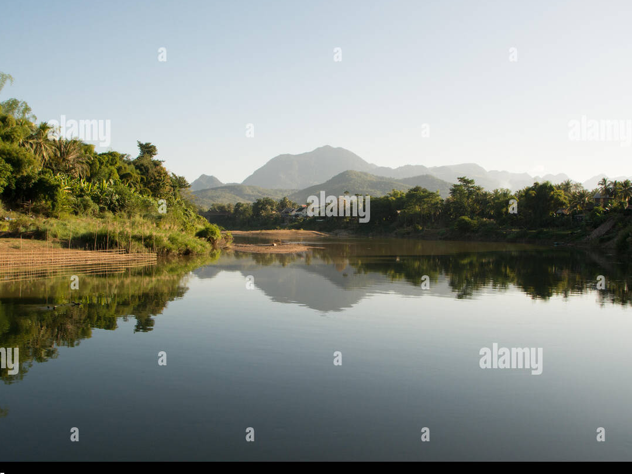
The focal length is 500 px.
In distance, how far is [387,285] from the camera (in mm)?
22790

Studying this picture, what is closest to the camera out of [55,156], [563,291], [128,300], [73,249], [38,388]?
[38,388]

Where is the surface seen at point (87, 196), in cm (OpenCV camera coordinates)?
(-1877, -337, 4164)

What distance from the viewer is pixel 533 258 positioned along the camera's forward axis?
41082 mm

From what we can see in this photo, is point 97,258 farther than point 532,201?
No

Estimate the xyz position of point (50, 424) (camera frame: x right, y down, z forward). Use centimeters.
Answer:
(-375, 265, 720)

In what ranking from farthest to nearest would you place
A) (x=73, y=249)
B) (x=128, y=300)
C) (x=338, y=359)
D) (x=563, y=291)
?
(x=73, y=249), (x=563, y=291), (x=128, y=300), (x=338, y=359)

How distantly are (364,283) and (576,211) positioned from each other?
5946 centimetres

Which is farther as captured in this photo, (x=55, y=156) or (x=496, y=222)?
(x=496, y=222)

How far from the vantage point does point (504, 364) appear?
33.5ft

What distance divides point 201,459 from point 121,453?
3.37ft

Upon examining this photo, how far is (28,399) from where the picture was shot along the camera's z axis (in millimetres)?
8179

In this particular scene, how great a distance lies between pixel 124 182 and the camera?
175 ft

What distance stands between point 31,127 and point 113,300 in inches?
1553

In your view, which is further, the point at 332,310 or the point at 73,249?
the point at 73,249

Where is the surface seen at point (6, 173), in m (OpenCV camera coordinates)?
(-21.19, -4.33, 34.93)

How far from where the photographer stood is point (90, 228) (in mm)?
33692

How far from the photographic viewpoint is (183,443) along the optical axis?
657 centimetres

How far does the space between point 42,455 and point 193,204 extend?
59741mm

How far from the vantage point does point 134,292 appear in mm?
19543

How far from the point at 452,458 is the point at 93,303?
14.1 metres
